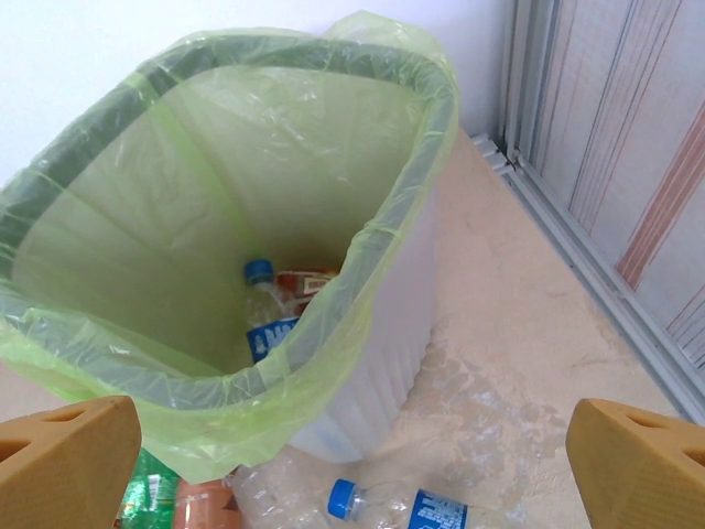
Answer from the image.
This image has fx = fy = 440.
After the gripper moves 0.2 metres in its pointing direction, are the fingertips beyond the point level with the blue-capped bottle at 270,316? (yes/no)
no
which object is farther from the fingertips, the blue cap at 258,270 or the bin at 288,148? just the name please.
the blue cap
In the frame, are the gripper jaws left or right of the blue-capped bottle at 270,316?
right
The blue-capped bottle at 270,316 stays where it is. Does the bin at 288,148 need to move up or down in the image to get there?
down
